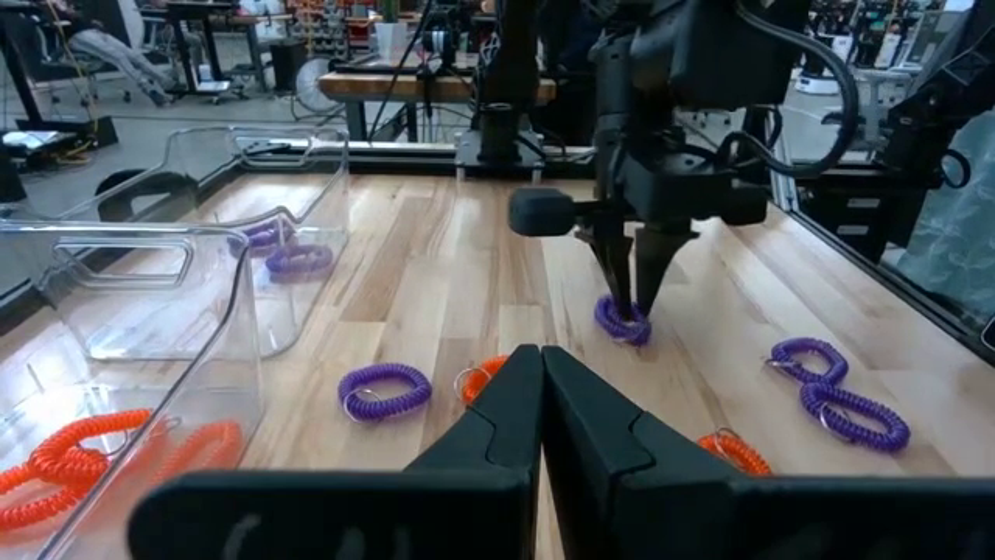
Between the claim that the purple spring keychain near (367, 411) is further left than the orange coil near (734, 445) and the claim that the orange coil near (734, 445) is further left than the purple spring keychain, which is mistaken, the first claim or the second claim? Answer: The second claim
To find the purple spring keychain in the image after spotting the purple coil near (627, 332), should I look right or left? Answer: Left
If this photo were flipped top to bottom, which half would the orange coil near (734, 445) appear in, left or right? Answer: Right
